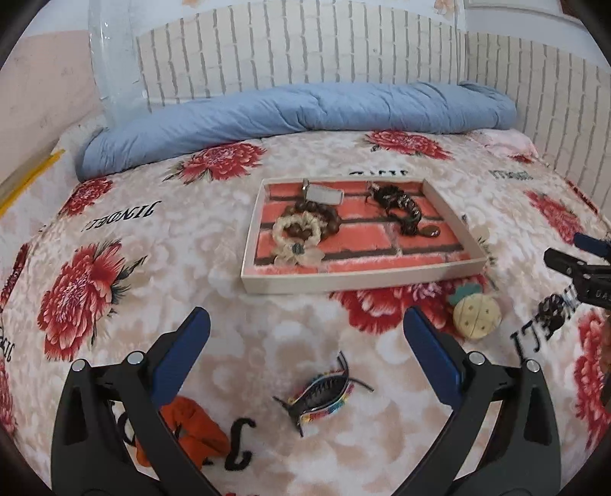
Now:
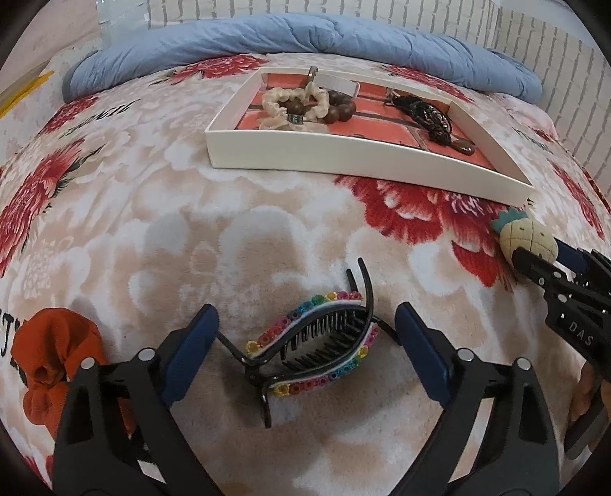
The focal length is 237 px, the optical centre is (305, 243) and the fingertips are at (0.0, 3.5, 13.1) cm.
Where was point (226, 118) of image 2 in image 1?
[249, 253]
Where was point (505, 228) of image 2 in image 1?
[458, 304]
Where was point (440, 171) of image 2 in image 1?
[401, 277]
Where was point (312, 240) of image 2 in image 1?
[318, 341]
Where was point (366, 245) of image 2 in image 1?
[349, 339]
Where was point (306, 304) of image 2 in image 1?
[314, 378]
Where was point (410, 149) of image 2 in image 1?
[380, 269]
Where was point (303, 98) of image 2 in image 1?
[301, 223]
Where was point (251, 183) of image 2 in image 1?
[275, 305]
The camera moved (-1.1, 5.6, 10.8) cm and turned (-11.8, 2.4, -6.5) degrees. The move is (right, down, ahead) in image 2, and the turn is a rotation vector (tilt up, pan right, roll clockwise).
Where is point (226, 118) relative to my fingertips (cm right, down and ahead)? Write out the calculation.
In image 1: (249, 253)
Lens distortion: too large to triangulate
Depth ≈ 18.6 cm
Right of the camera ≈ -7.2 cm
Down from the camera ≈ -11.4 cm
From the fingertips = (right, down, depth) - fingertips = (-7.2, -11.4, 18.6) - (0.0, 3.5, 13.1) = (-7.2, -14.9, 5.5) cm
Is that point where the fingertips would close? no
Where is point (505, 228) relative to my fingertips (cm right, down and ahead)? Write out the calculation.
In image 1: (458, 304)
Lens distortion: too large to triangulate
Depth ≈ 14.8 cm
Right of the camera ≈ 17.1 cm
Down from the camera ≈ -1.3 cm
From the fingertips = (right, down, depth) - fingertips = (17.1, -1.3, 14.8) - (0.0, 3.5, 13.1) = (17.1, -4.8, 1.7) cm
Is that point where the fingertips would close? no
